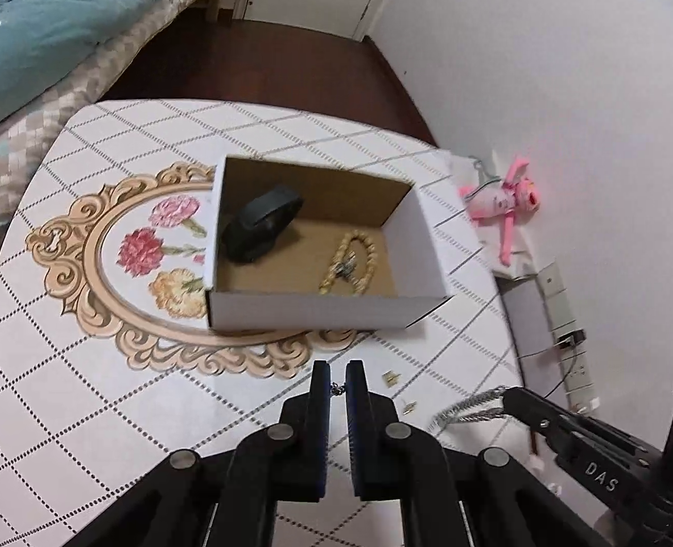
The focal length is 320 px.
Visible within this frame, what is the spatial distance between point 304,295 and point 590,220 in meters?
0.772

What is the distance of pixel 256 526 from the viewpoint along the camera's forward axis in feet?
0.135

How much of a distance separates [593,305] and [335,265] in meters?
0.698

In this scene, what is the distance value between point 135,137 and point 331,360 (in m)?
0.321

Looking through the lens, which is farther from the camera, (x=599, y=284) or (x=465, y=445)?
(x=599, y=284)

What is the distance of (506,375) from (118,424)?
36.6cm

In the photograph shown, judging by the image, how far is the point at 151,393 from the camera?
185 millimetres

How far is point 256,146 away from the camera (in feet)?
1.091

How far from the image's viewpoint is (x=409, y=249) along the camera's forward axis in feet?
0.924

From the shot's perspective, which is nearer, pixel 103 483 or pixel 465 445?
pixel 103 483

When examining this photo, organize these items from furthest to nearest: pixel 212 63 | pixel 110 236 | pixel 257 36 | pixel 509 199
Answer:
pixel 257 36 > pixel 212 63 > pixel 509 199 > pixel 110 236

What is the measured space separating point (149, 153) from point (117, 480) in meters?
0.307

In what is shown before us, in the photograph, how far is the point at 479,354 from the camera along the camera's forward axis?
0.299 m

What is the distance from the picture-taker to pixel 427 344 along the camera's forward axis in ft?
0.931

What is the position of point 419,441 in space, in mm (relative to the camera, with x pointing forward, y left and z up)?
(67, -20, -40)

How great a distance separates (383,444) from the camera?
70 millimetres

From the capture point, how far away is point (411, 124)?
4.414 ft

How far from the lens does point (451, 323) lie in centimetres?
30.5

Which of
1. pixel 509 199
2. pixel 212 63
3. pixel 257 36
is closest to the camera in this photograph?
pixel 509 199

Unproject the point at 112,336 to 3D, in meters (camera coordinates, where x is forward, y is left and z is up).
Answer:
(0.191, 0.169, -0.046)

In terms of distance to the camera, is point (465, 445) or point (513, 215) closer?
point (465, 445)

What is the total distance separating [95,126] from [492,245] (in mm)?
897

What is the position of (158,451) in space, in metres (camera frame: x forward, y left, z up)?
(0.166, 0.123, -0.121)
